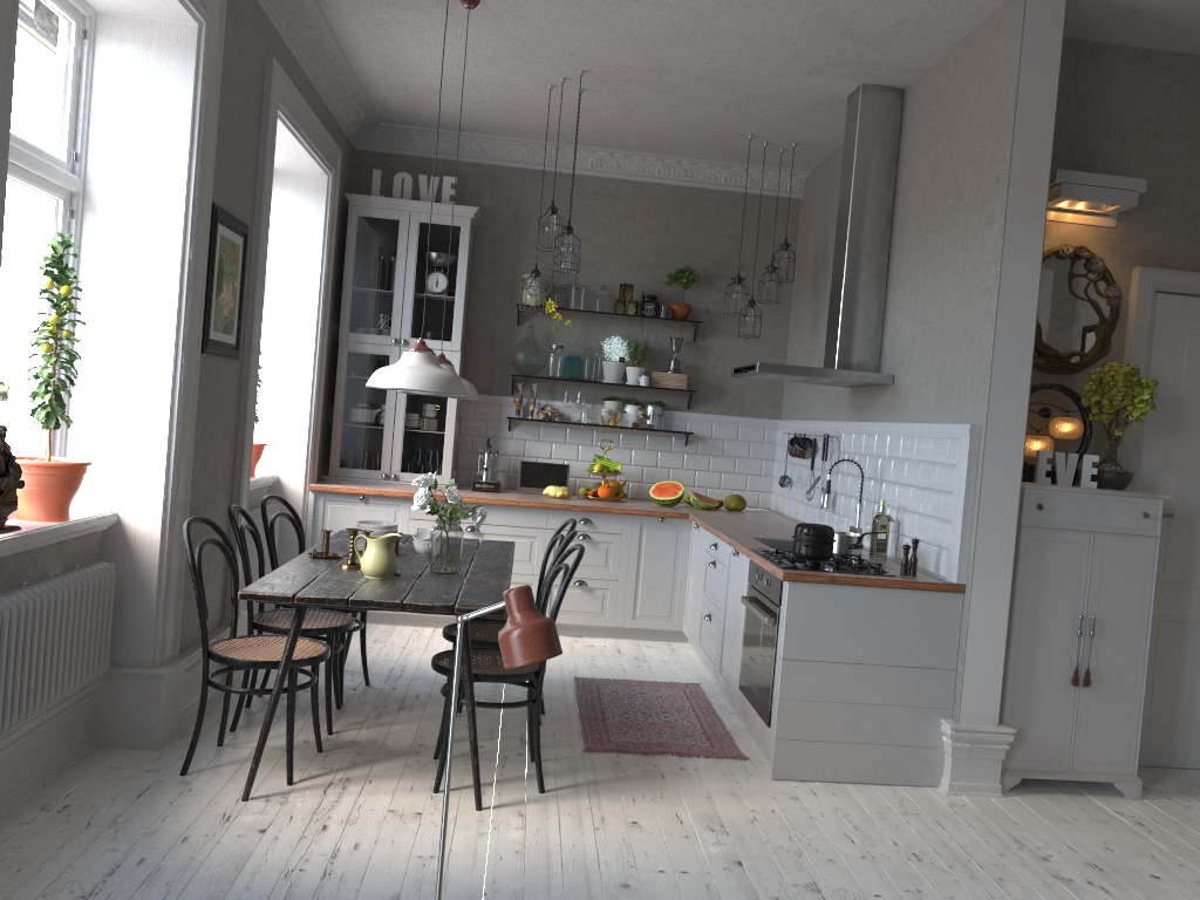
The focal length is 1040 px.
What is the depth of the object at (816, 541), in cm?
446.5
